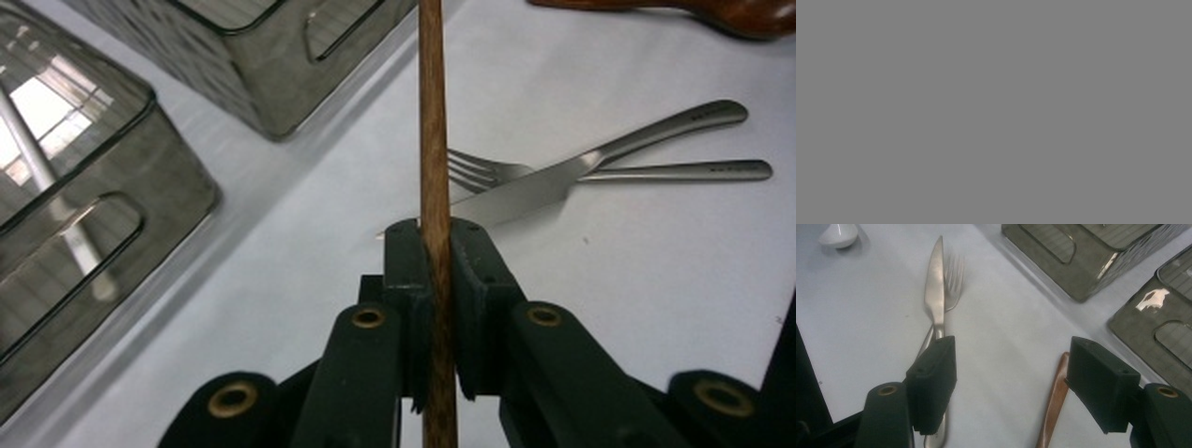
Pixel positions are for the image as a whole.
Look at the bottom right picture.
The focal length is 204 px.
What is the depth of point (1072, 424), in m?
0.18
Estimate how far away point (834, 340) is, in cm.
20.3
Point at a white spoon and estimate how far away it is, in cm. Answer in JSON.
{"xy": [840, 234], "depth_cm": 24.8}
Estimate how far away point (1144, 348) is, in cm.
19.2
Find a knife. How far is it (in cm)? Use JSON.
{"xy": [937, 284], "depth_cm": 22.1}
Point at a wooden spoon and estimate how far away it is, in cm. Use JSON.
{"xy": [1054, 406], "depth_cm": 17.6}
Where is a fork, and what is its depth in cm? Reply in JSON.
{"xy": [955, 273], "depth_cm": 24.5}
